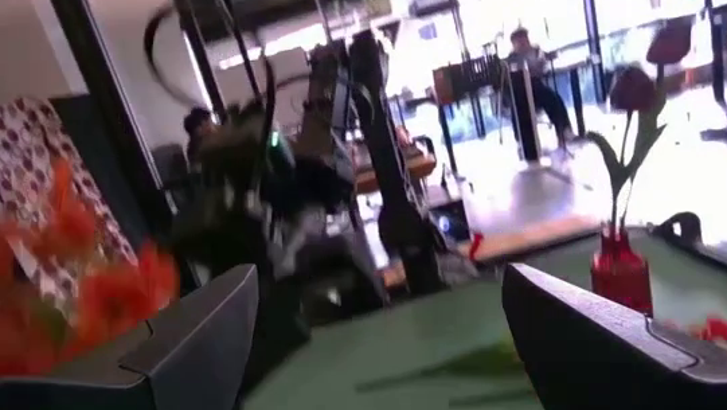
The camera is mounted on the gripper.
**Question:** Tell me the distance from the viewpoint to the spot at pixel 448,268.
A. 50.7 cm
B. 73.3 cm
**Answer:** B

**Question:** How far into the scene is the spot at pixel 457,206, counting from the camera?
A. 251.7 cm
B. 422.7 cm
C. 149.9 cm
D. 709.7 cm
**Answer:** A

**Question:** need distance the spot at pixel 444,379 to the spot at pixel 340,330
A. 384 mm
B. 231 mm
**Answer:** B

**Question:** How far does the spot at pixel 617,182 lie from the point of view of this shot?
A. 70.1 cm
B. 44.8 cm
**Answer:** B

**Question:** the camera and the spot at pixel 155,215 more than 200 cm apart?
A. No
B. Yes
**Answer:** A

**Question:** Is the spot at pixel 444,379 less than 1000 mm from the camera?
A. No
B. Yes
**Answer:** B

